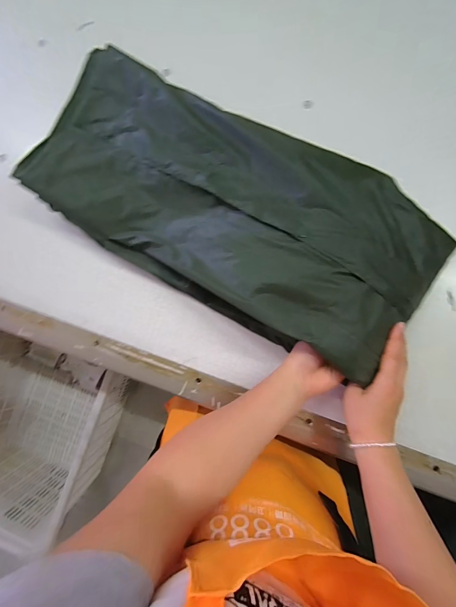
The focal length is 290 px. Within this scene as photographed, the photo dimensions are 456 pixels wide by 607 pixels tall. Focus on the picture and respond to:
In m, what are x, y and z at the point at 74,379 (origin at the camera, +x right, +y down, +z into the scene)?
(-0.619, 0.307, 1.183)

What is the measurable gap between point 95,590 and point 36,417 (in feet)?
4.725

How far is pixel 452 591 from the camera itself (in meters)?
0.268

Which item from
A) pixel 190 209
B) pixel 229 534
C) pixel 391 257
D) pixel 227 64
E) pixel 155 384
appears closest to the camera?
pixel 229 534

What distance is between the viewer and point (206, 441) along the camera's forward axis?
0.311 metres

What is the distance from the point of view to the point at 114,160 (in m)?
0.442

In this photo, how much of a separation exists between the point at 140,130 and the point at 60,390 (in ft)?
4.078

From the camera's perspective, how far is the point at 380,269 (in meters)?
0.356

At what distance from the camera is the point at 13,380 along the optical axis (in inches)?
50.17

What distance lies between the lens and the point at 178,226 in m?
0.430

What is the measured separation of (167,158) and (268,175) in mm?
150

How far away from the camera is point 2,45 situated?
0.525 meters

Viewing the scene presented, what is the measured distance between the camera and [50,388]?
4.306ft

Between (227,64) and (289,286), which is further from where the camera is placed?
(227,64)

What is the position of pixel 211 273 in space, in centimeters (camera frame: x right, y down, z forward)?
(-2.2, -4.0, 39.3)

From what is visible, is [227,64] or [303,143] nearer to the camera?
[303,143]

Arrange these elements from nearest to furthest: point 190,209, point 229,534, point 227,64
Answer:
point 229,534
point 190,209
point 227,64

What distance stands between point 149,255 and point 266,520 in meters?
0.372

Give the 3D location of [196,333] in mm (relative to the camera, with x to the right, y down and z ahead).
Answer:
(-51, 48, 467)

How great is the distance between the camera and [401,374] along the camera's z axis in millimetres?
366

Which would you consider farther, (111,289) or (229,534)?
(111,289)

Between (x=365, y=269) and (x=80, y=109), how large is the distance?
1.581 feet

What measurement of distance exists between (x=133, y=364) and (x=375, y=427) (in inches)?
14.12
